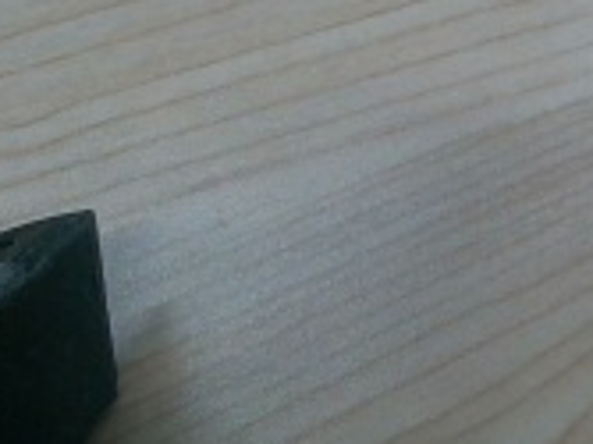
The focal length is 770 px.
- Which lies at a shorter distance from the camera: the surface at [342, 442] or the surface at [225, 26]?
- In the comparison between the surface at [342, 442] and the surface at [225, 26], the closer to the camera is the surface at [342, 442].
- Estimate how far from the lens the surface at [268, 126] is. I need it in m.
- The range from the camera to the surface at [268, 126] is 0.119 metres.
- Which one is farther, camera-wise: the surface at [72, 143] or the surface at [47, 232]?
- Between the surface at [72, 143] and the surface at [47, 232], the greater distance from the camera belongs to the surface at [72, 143].
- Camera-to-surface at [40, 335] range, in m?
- The image puts the surface at [40, 335] at a depth of 0.079 metres.
